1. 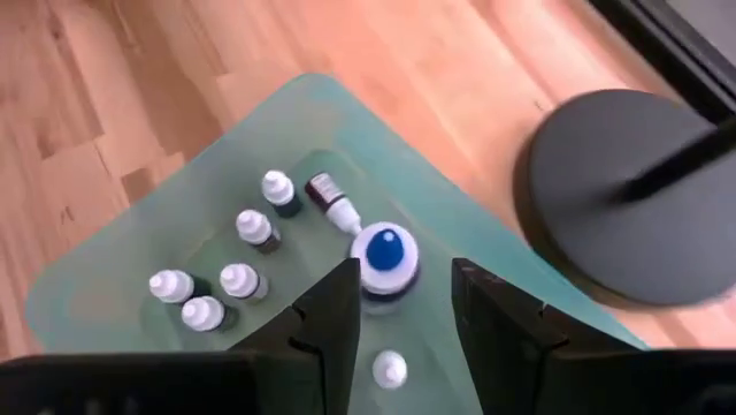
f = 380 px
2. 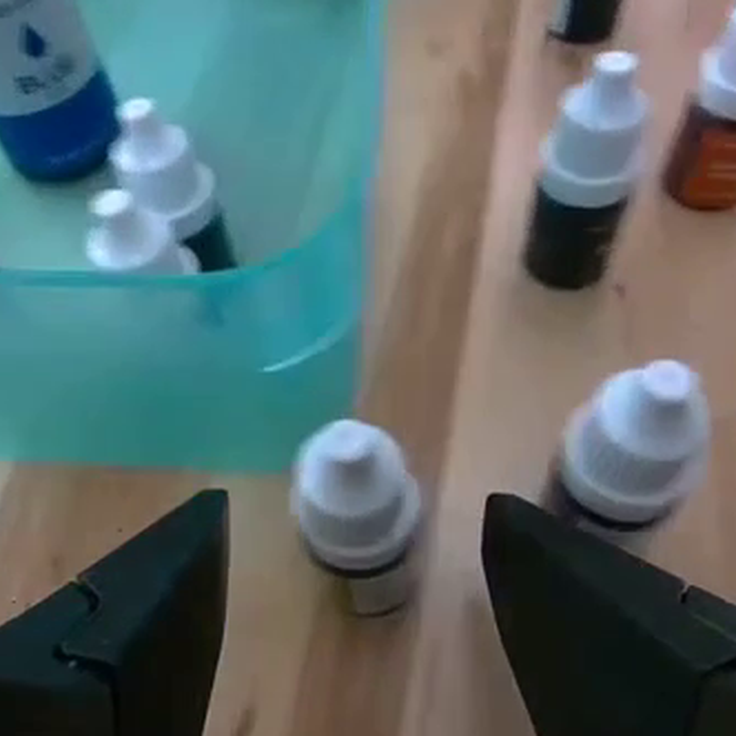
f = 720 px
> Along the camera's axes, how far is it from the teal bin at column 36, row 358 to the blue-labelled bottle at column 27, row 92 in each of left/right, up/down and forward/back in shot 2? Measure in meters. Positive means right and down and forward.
(-0.027, -0.067, 0.066)
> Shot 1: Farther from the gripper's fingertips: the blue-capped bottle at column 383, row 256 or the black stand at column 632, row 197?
black stand
